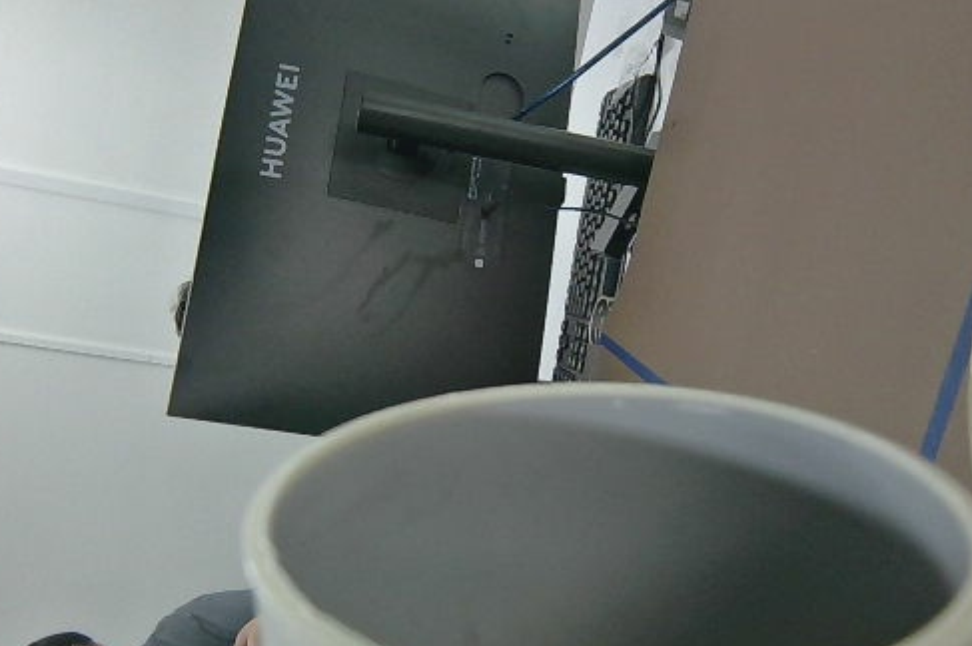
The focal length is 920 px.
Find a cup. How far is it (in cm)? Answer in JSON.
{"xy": [555, 605], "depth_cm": 14.6}
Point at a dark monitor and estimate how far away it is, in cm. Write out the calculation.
Location: (374, 268)
Endpoints: (220, 137), (562, 196)
Span in the image = √((562 - 220)² + (196 - 137)²) = 347 px
True span ≈ 31.7 cm
Distance from the camera = focal length × true span / span in the image = 920 × 31.7 / 347 = 84.0 cm
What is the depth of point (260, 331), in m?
0.790
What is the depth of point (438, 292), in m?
0.841
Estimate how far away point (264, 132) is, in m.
0.812
